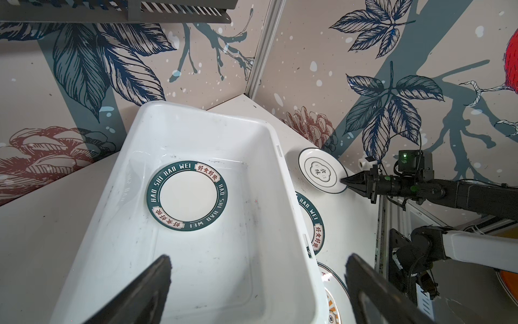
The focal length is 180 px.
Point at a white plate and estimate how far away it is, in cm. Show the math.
Pixel: (322, 169)
Opposite edges: (299, 154), (346, 187)
Size in pixels = √((346 − 299)² + (187 − 154)²) = 57 px
Physical size ≈ 19.6 cm
Depth = focal length × physical size / size in pixels = 180 × 19.6 / 57 = 61.9 cm
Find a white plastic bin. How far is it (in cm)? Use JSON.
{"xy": [245, 273], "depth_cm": 38.2}
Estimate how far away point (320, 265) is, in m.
0.452
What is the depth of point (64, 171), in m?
0.399
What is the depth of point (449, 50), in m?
0.486
